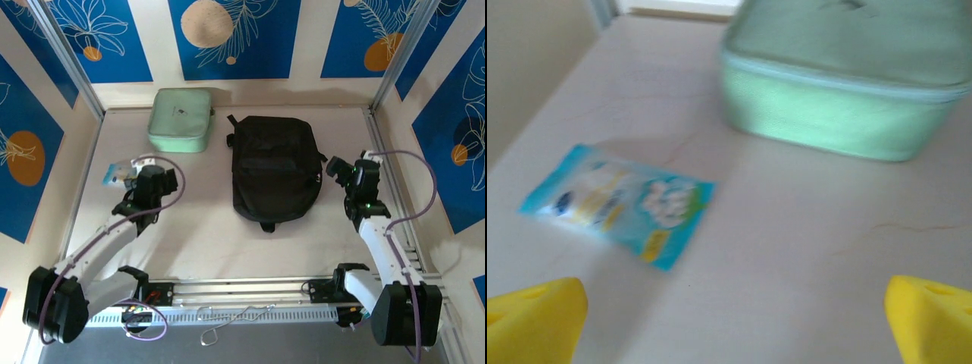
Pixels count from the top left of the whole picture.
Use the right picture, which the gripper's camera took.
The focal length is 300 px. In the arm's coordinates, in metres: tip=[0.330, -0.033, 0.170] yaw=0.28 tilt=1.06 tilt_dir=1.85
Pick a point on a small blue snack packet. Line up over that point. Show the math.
Small blue snack packet: at (620, 201)
Where the gripper would land: (736, 348)
Offset right in the image: about -0.106 m
Offset up in the image: about 0.120 m
Image right, in the arm's axes = (cos(yaw), sin(yaw)) = (cos(0.28), sin(0.28)) = (0.961, 0.276)
Image up, in the arm's axes = (-sin(yaw), cos(yaw)) = (-0.276, 0.961)
Move = offset right * image right + offset up * image up = -0.106 * (0.961, 0.276) + 0.120 * (-0.276, 0.961) = (-0.135, 0.086) m
New position = tip + move = (0.330, -0.033) + (-0.135, 0.086) = (0.195, 0.053) m
Length of the move = sqrt((-0.135)^2 + 0.086^2) = 0.160 m
Already lined up (within 0.02 m)? 0.160 >= 0.02, so no
